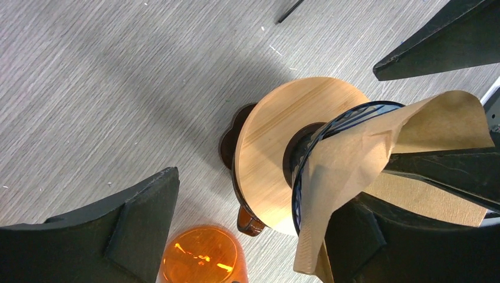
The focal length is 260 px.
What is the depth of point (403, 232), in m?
0.064
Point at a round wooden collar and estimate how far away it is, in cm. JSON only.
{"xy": [311, 99], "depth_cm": 17.7}
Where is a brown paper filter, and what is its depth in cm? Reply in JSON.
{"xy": [440, 124], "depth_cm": 11.4}
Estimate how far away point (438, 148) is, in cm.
12.2
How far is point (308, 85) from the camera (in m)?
0.175
